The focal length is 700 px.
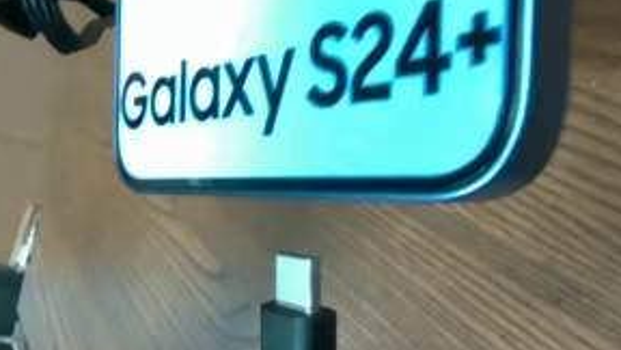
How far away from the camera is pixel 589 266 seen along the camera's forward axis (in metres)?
0.208

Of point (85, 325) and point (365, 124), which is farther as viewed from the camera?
point (85, 325)

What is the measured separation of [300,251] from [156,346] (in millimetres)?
180

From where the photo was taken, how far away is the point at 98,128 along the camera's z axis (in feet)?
2.196

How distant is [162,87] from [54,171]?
0.729m

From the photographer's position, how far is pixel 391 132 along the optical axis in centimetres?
6.9

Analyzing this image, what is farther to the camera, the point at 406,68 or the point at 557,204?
the point at 557,204

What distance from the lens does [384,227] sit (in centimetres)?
29.1

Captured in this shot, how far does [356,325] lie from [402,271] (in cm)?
3.5

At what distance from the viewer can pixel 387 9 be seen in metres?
0.070

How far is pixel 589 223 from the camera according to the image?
21.2 cm

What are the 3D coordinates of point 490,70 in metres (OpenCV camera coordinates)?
(0.016, -0.009, 0.061)

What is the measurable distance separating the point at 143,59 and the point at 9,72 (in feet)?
2.468

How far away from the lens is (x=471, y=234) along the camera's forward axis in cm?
25.1

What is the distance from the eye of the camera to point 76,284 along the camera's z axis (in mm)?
646

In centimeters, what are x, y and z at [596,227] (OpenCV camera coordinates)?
(8.6, 1.6, 20.9)

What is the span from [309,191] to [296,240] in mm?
269

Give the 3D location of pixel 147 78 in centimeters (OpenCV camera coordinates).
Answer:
(-2.4, -1.4, 10.5)

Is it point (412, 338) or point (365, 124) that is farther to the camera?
point (412, 338)

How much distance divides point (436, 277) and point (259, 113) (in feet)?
0.620

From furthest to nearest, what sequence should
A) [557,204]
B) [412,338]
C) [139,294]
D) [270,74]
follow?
[139,294]
[412,338]
[557,204]
[270,74]

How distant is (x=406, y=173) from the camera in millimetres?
67

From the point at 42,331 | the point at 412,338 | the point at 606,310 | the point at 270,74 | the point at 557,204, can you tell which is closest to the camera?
the point at 270,74
